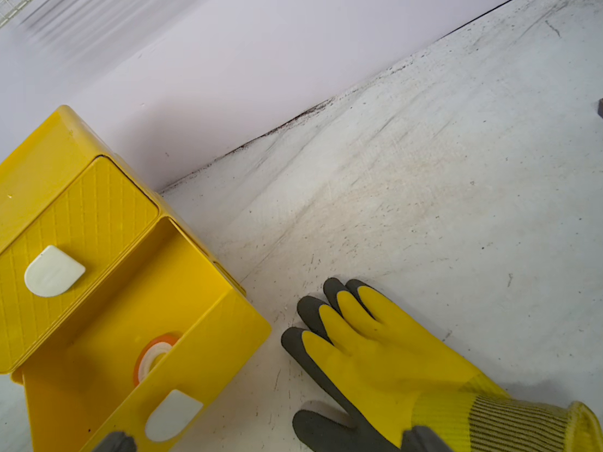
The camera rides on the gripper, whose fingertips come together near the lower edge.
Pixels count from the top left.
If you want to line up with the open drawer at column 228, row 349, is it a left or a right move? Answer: left
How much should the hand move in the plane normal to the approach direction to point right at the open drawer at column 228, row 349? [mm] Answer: 28 mm to the left and 106 mm down
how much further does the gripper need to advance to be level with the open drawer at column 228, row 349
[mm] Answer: 151 mm
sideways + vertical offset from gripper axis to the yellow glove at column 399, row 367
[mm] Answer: 104 mm to the right and 124 mm down
